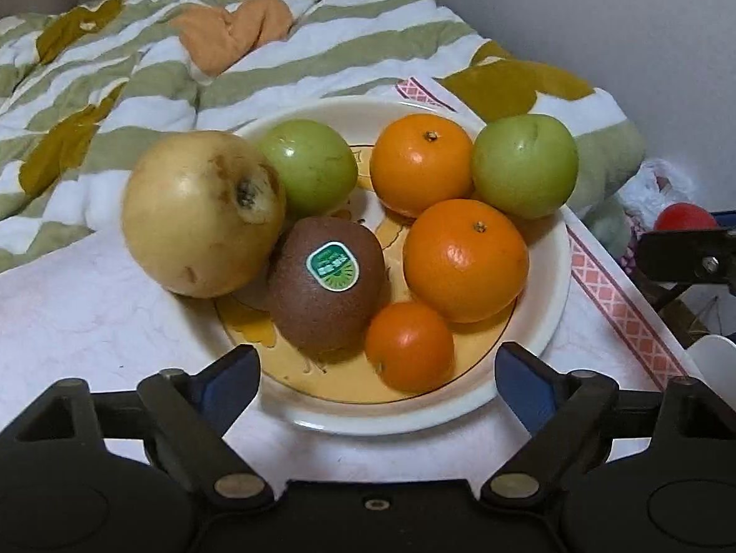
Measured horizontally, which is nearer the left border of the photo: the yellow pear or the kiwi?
the yellow pear
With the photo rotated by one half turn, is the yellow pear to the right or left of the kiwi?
right
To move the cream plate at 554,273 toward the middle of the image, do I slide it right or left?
left
